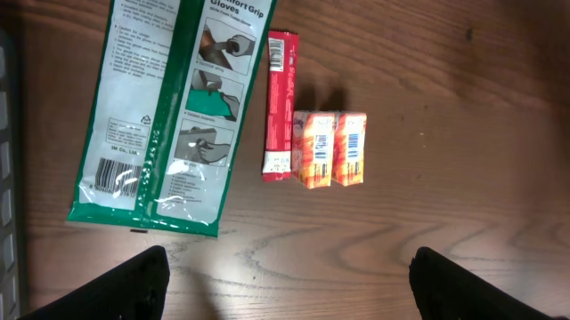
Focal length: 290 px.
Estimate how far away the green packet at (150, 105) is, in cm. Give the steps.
Physical size ≈ 13.1 cm
Edges: (96, 95), (241, 124)
Apparent size = √((241 − 96)² + (124 − 95)²) = 148 px
Distance = focal length × physical size / apparent size = 290 × 13.1 / 148 = 25.7 cm
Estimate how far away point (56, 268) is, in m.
0.280
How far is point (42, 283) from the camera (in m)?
0.279
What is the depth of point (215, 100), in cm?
27.7
